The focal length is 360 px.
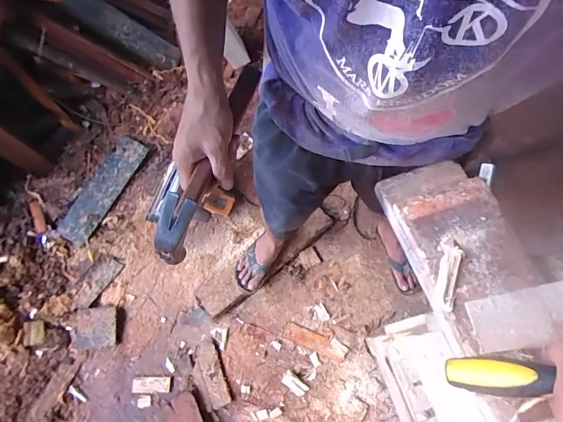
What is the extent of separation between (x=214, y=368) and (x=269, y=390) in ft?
0.603

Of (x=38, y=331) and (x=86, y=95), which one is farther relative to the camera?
(x=86, y=95)

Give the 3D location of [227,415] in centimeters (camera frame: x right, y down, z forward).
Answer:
(-16.3, 62.1, 108.1)

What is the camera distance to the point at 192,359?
114.2 centimetres

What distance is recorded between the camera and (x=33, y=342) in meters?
1.127

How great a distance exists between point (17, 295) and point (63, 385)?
0.321 m

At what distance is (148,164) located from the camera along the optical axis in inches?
50.67

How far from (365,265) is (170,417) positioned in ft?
2.554

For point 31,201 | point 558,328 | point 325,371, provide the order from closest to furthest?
point 558,328 < point 325,371 < point 31,201

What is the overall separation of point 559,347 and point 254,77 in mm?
1347

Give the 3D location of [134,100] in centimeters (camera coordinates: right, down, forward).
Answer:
(-53.5, -40.4, 130.4)

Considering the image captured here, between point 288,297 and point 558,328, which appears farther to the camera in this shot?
point 288,297

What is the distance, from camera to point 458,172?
48.0cm

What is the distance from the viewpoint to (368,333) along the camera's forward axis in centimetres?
113.6

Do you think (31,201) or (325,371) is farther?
(31,201)

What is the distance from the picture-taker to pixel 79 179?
49.87 inches

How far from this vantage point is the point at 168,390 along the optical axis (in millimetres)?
1117

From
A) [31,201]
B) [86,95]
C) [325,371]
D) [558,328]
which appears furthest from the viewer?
[86,95]

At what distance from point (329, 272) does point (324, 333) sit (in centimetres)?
20.3

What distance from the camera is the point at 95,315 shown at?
116.4 cm

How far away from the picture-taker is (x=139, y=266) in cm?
122.7

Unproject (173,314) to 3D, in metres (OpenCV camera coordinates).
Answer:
(-0.361, 0.347, 1.197)

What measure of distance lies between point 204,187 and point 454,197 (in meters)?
0.314
